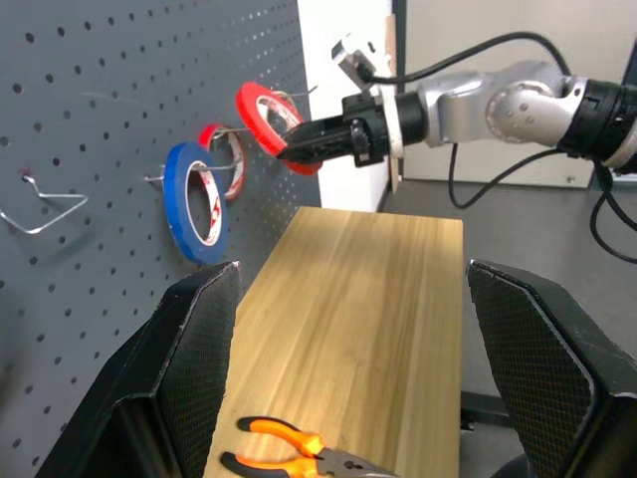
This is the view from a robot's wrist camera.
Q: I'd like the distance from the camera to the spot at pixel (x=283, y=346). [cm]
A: 46.7cm.
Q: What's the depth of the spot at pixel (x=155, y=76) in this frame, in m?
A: 0.346m.
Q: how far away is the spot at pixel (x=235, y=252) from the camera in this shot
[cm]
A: 52.0cm.
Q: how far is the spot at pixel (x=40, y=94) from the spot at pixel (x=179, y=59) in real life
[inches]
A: 6.0in.
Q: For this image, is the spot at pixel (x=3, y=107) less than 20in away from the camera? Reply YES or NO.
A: YES.
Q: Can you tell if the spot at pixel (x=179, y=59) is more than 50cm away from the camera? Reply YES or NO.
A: NO.
